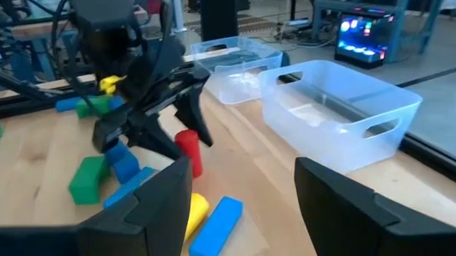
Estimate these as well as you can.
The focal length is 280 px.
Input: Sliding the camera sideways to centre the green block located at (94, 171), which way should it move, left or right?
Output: Left
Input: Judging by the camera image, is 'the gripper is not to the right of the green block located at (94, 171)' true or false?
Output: False
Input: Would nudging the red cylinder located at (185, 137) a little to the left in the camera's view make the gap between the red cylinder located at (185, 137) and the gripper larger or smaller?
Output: Larger
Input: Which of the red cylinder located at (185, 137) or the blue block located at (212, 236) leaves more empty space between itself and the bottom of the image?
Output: The red cylinder
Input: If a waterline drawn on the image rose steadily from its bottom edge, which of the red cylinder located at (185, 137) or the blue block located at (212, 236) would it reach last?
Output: The red cylinder
